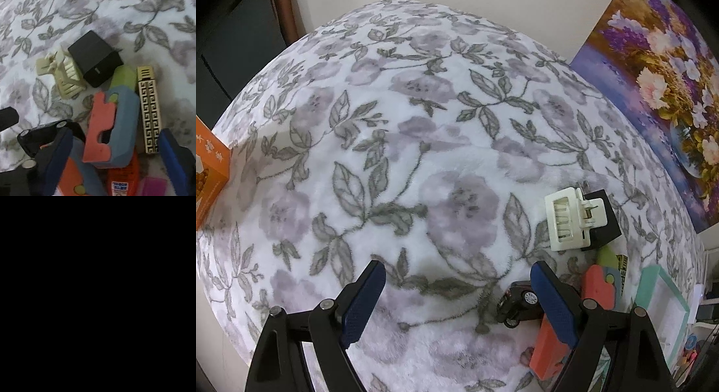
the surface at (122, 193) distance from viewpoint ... 12.7 cm
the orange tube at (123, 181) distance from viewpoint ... 13.0 cm
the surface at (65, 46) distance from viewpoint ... 21.3 cm
